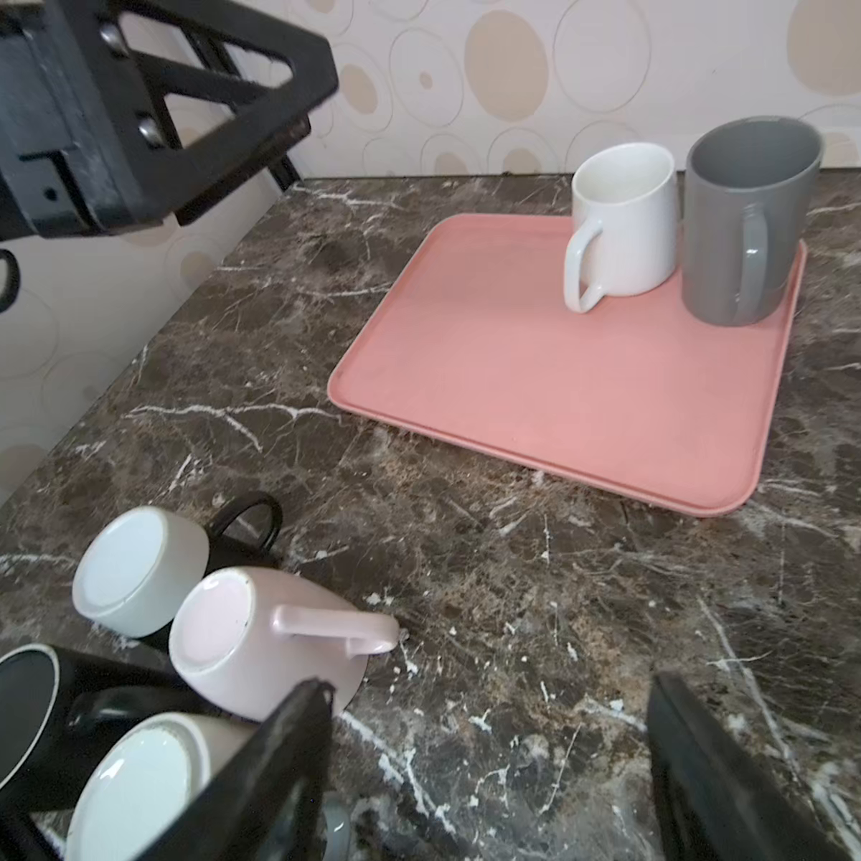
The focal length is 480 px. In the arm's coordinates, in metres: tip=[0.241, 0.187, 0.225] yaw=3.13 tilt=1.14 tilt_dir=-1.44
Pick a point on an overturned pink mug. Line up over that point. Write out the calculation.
Overturned pink mug: at (239, 641)
Spot straight below the gripper: (600, 772)
Gap right in the picture ~ -0.166 m
Gap up in the picture ~ 0.050 m
Picture right, in the arm's axes = (cos(yaw), sin(yaw)) = (cos(3.13), sin(3.13)) = (-1.000, 0.012)
Picture up, in the arm's axes = (-sin(yaw), cos(yaw)) = (-0.012, -1.000)
Move = gap right * picture right + gap up * picture up = -0.166 * (-1.000, 0.012) + 0.050 * (-0.012, -1.000) = (0.165, -0.052) m
Goal = tip + move = (0.241, 0.187) + (0.165, -0.052) = (0.406, 0.135) m
Length of the move = sqrt(0.165**2 + (-0.052)**2) = 0.173 m
Lined up to begin with (within 0.02 m)? 0.173 >= 0.02, so no
